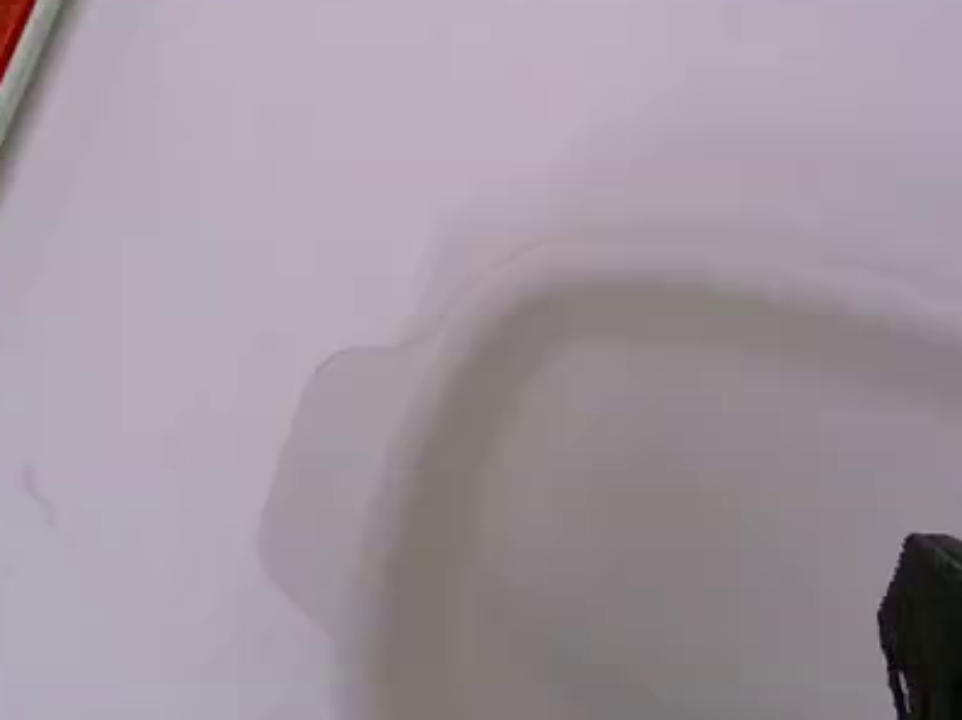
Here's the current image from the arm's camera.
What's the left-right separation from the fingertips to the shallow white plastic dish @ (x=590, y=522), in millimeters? Estimate: 38 mm to the right.
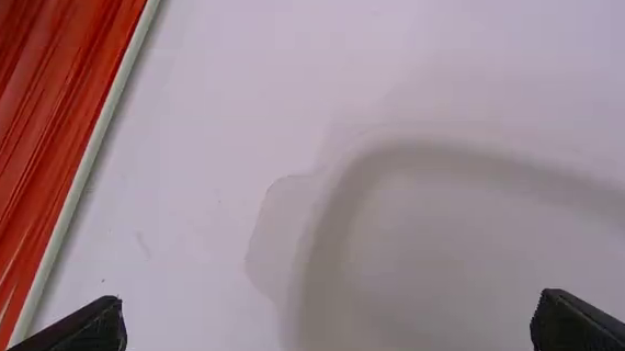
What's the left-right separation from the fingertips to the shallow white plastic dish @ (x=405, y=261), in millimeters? Estimate: 40 mm to the right.
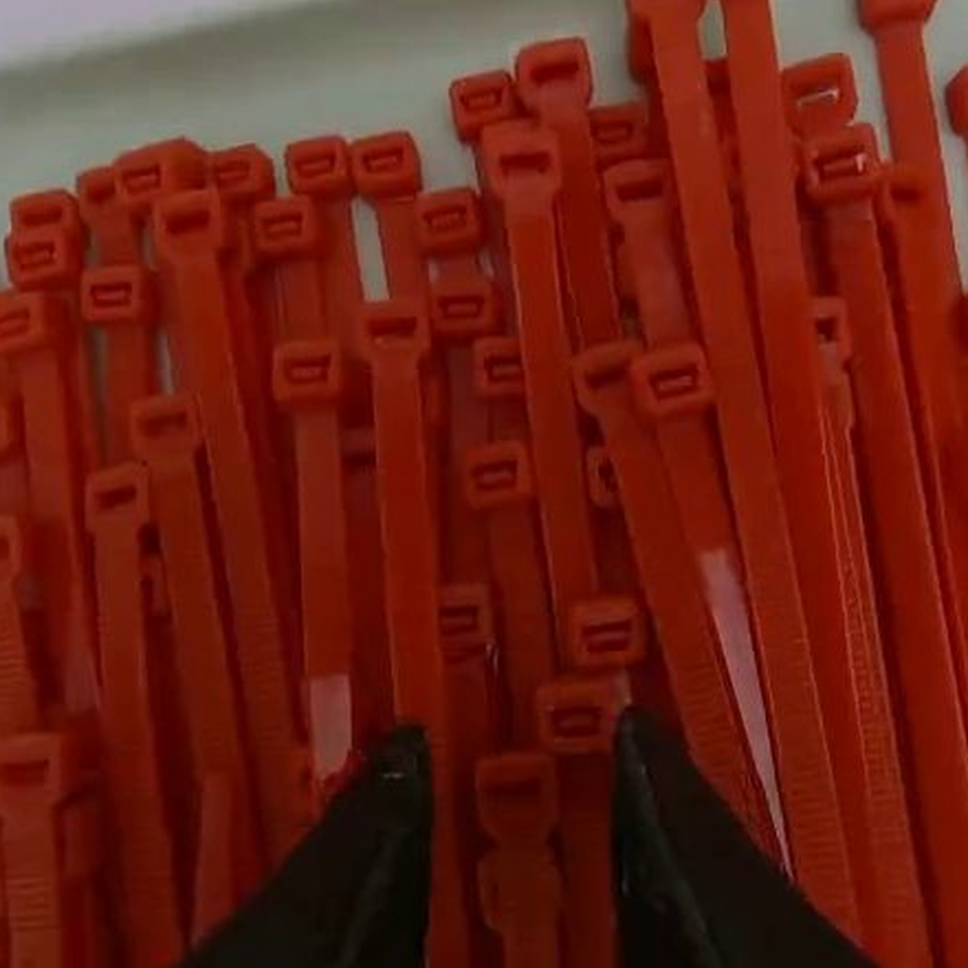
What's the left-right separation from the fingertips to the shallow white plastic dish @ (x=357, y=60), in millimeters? Estimate: 24 mm to the left.
